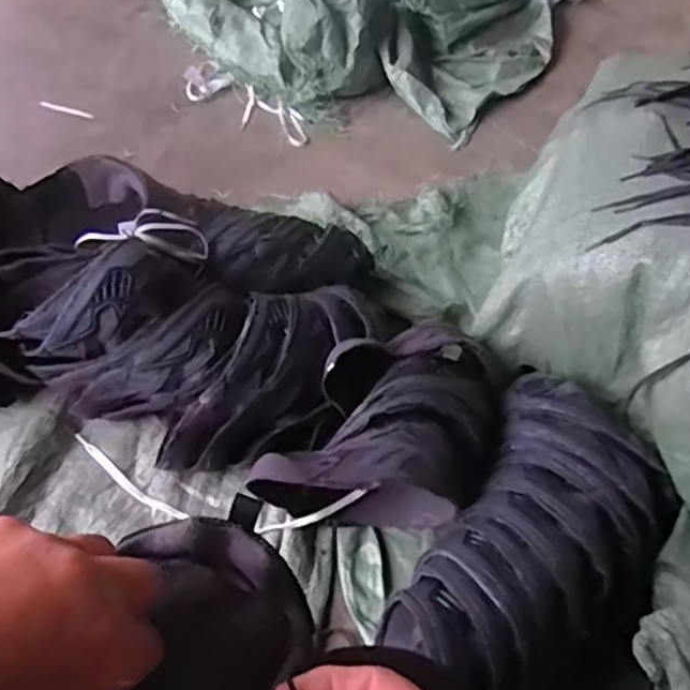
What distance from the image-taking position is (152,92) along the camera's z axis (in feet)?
4.488

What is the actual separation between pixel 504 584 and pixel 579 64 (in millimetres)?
1206

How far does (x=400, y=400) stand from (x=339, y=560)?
19.8 cm

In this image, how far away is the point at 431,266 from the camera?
3.537 feet

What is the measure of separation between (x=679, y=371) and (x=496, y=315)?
234 millimetres

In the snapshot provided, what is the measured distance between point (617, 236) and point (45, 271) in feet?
2.203

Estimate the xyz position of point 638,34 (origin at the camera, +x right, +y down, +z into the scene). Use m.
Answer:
(0.650, -0.689, 1.578)

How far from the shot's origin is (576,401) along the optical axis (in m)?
0.798

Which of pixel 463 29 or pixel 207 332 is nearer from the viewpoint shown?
pixel 207 332

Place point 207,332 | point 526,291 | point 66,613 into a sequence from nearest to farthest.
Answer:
point 66,613, point 207,332, point 526,291

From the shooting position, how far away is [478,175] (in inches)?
48.37

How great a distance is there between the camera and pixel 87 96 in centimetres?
134.3

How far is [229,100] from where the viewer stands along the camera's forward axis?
1352mm

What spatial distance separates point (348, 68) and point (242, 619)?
3.878 feet

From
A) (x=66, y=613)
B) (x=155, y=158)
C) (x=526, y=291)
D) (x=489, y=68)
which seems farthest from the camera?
(x=489, y=68)

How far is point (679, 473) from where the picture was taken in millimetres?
723

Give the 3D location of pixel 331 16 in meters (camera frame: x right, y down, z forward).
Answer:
(-0.025, -0.602, 1.292)

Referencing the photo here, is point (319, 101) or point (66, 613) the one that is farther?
point (319, 101)

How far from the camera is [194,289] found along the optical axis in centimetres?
79.3

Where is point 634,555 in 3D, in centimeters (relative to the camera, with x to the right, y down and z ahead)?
(28.9, 21.0, 72.8)

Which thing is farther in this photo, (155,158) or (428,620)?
(155,158)

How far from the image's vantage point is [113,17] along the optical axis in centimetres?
158.0

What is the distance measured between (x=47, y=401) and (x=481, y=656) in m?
0.596
